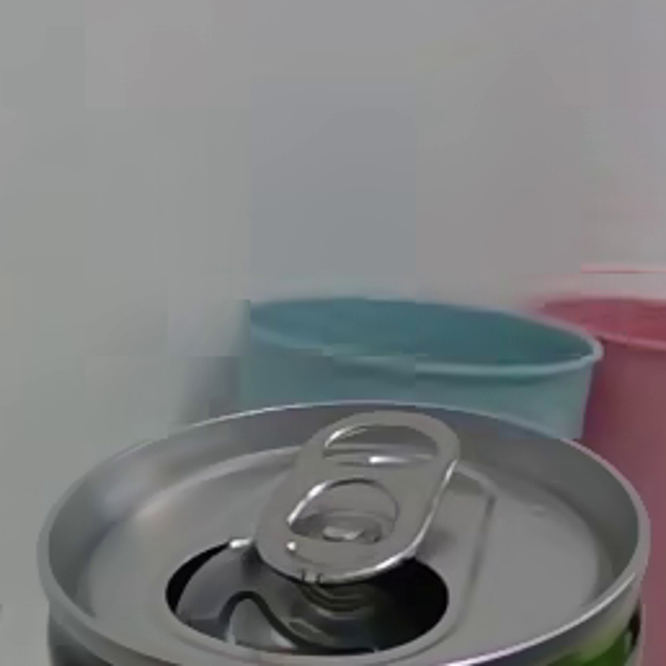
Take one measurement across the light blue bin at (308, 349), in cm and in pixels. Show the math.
Real size ≈ 14.6 cm
Edge pixels: (242, 347), (590, 377)
Apparent size = √((590 − 242)² + (377 − 347)²) = 349 px
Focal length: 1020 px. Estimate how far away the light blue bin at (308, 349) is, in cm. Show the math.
Depth = focal length × real size ÷ apparent size = 1020 × 14.6 ÷ 349 = 42.7 cm
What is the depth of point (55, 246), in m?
0.453
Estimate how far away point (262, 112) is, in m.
0.479
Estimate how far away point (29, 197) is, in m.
0.442
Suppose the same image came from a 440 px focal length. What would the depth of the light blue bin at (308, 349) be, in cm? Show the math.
Depth = focal length × real size ÷ apparent size = 440 × 14.6 ÷ 349 = 18.4 cm
